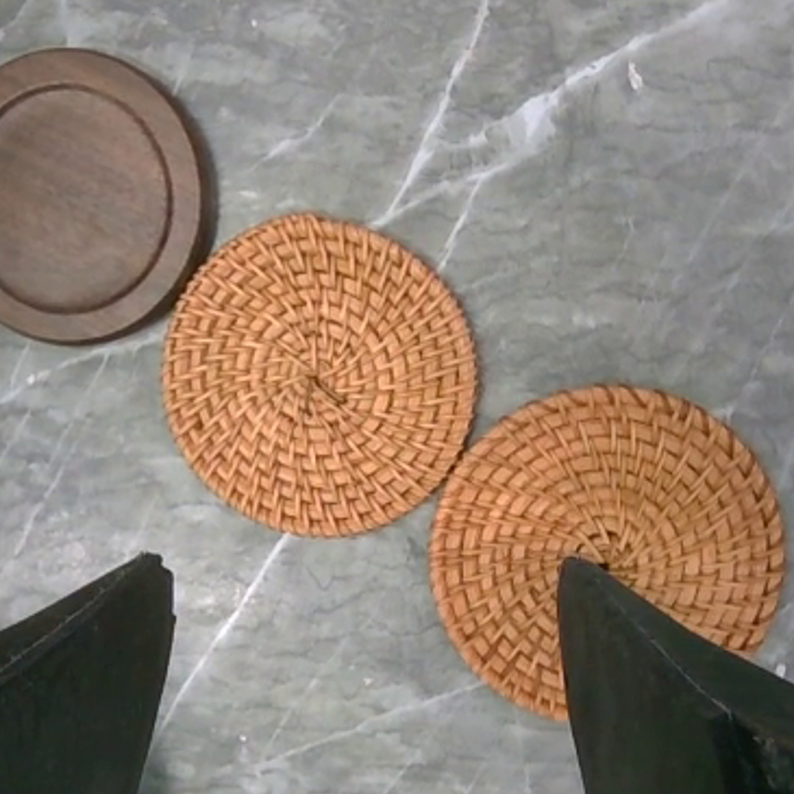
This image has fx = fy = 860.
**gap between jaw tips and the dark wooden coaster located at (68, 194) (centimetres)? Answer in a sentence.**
Measured at the fingertips, my distance to the dark wooden coaster located at (68, 194) is 18.2 centimeters.

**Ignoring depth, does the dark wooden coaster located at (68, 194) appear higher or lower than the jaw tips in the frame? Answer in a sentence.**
The dark wooden coaster located at (68, 194) is higher in the frame.

